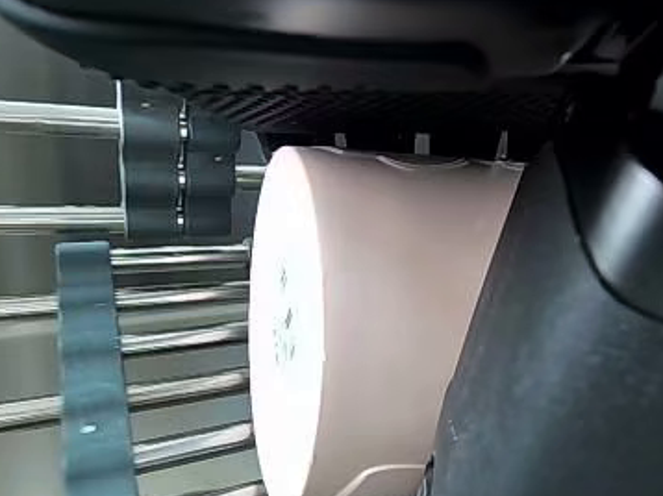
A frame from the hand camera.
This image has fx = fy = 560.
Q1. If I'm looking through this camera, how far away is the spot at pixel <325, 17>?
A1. 5.4 cm

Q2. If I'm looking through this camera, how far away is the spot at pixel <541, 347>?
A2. 5.9 cm

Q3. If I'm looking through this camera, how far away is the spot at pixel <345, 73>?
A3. 6.4 cm

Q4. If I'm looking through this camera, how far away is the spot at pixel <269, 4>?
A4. 5.4 cm

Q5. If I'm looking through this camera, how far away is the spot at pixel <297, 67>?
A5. 6.4 cm

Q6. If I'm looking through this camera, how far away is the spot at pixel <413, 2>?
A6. 5.0 cm

